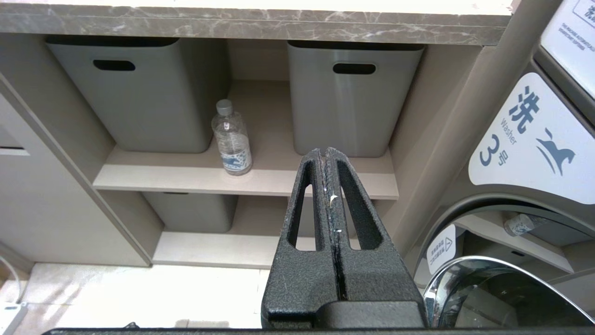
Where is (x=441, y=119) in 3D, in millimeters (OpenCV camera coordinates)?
(234, -76, 492)

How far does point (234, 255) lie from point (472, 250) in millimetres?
809

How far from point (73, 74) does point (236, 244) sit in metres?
0.69

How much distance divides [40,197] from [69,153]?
0.643 ft

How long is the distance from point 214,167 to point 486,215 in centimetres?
58.8

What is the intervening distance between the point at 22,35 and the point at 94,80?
119 mm

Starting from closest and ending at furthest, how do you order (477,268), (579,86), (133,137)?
(579,86) < (477,268) < (133,137)

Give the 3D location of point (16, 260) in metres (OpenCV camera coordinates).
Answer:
(-0.932, 0.315, 1.003)

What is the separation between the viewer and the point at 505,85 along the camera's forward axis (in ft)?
1.35

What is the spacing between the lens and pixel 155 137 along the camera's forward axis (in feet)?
2.41

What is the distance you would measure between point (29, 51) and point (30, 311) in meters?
0.87

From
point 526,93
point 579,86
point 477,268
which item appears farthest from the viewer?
point 477,268

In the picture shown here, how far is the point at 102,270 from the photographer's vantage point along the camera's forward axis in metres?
1.03

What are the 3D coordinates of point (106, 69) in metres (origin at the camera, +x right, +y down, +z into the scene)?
(-0.378, -0.192, 0.597)

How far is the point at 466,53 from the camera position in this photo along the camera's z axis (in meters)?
0.42

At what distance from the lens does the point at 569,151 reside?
0.846ft

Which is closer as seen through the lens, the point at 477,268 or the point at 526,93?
the point at 526,93

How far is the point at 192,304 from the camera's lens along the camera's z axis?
0.96 metres

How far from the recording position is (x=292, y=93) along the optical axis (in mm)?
634

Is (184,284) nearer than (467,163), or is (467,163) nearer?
(467,163)

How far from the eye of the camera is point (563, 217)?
0.904 feet

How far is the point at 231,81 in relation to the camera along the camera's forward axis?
981 millimetres
